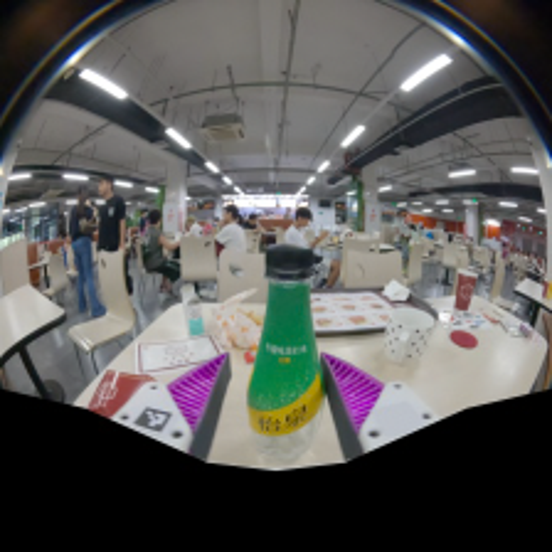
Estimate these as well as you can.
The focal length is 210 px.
Going by depth from the camera, is the red card at [117, 390] the nearer one relative to the point at [218, 210]? Yes or no?

Yes.

Going by depth from the camera, is the point at [181, 139] the nearer one relative to the point at [368, 210]? Yes or no?

Yes.

Going by depth from the camera, is the point at [356, 112] the nearer one relative to the point at [309, 186]? Yes or no?

Yes.

Going by depth from the camera, is the point at [195, 186] the nearer one relative to the point at [388, 156]? Yes or no?

No.

